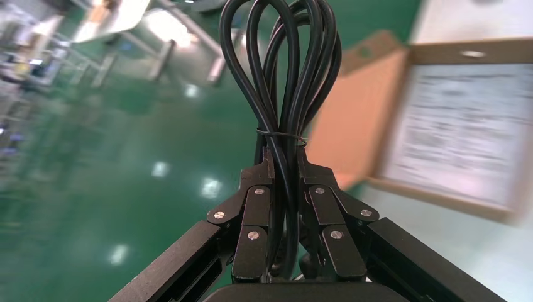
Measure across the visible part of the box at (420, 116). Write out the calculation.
Actual size ≈ 24.6 cm
Opposite edges: (416, 198), (425, 44)
Size in the image = √((425 − 416)² + (198 − 44)²) = 154 px
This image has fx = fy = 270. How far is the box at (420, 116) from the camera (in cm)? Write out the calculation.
Distance = focal length × actual size ÷ size in the image = 270 × 24.6 ÷ 154 = 43.1 cm
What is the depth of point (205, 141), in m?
1.969
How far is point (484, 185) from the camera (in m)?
0.363
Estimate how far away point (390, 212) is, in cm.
42.2
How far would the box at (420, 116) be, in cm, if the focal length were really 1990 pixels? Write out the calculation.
Distance = focal length × actual size ÷ size in the image = 1990 × 24.6 ÷ 154 = 317.9 cm
